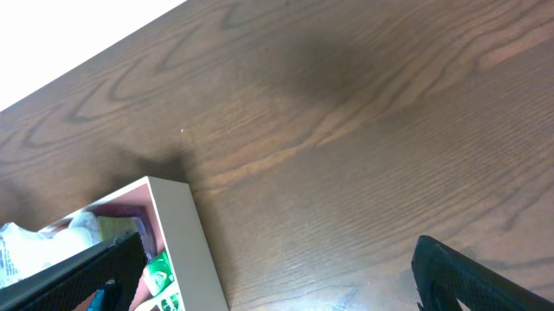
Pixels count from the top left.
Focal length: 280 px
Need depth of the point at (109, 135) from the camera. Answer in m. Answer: The depth is 0.481 m.
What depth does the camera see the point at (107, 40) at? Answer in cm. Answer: That's 51.5 cm.
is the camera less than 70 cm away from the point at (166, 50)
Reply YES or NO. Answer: YES.
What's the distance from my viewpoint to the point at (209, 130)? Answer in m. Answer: That's 0.431 m.
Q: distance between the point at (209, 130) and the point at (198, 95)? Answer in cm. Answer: 6.4 cm
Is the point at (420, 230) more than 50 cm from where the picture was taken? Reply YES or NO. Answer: NO.
